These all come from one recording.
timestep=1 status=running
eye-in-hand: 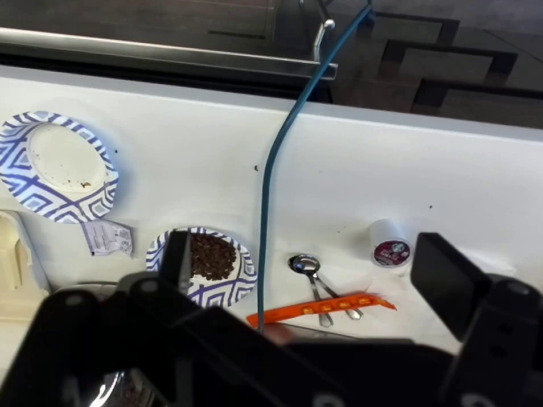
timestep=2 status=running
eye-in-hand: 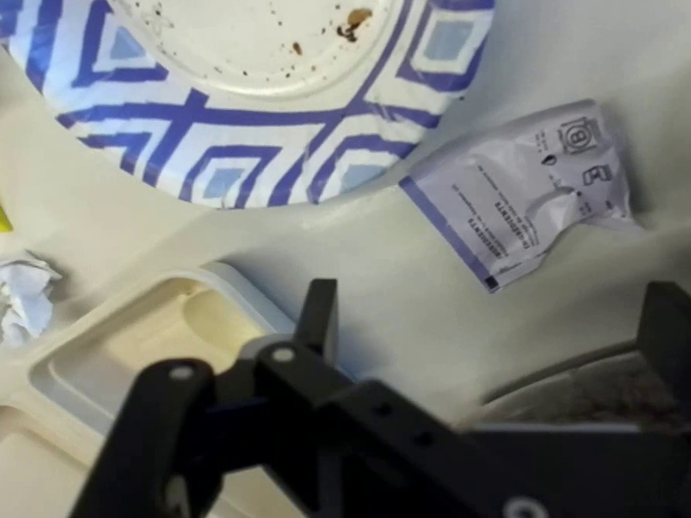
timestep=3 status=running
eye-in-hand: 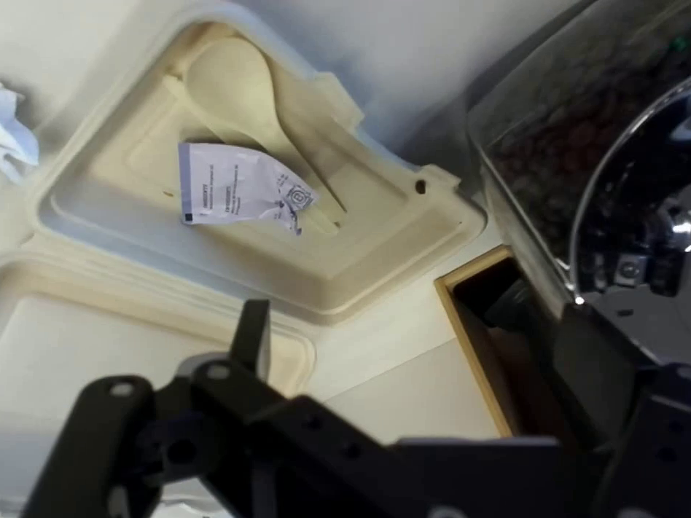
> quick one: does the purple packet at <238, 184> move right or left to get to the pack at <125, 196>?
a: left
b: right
a
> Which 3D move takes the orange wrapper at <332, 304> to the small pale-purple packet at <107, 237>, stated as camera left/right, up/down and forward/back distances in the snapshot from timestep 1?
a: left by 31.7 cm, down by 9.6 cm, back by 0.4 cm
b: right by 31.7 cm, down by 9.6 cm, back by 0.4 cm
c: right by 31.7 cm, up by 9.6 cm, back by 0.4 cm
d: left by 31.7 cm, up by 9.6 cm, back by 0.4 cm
d
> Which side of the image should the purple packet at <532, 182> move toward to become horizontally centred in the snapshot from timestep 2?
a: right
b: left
b
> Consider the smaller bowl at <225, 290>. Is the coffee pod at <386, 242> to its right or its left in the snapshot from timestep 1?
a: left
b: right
b
